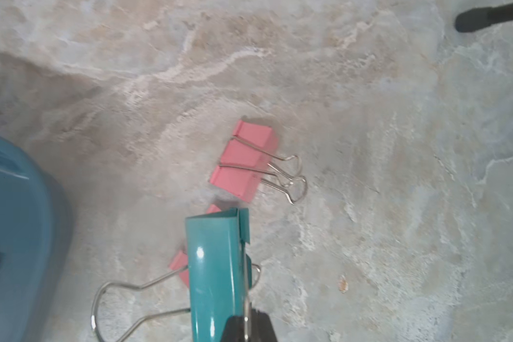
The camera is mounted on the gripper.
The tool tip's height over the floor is 14.3 cm.
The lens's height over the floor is 24.4 cm.
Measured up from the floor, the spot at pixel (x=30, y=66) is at 0.0 cm.
